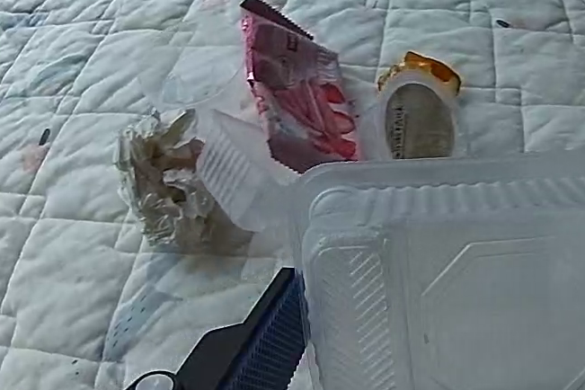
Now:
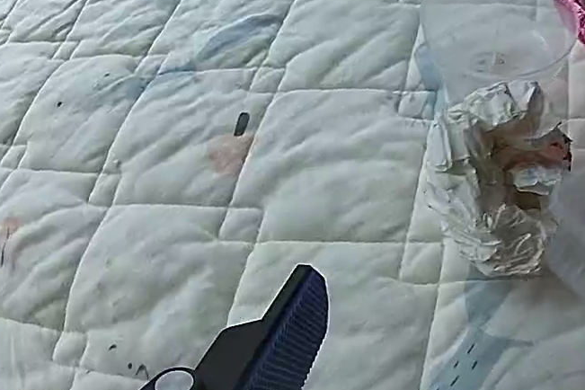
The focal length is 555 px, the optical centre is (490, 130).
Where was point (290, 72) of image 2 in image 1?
[82, 99]
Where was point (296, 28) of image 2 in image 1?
[93, 66]
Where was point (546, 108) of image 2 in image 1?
[193, 127]
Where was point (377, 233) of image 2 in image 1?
[107, 215]
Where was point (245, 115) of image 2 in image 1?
[48, 130]
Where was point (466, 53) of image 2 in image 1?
[197, 86]
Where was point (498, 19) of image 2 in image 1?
[231, 58]
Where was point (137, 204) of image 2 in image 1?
out of view
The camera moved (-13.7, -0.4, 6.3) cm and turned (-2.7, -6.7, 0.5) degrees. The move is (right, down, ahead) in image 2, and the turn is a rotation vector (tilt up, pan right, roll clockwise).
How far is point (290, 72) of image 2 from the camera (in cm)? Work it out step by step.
Match in image 1: (82, 99)
Lens distortion: too large to triangulate
Depth by eye ≈ 26.1 cm
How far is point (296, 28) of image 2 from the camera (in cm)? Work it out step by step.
Match in image 1: (93, 66)
Lens distortion: too large to triangulate
Depth by eye ≈ 28.0 cm
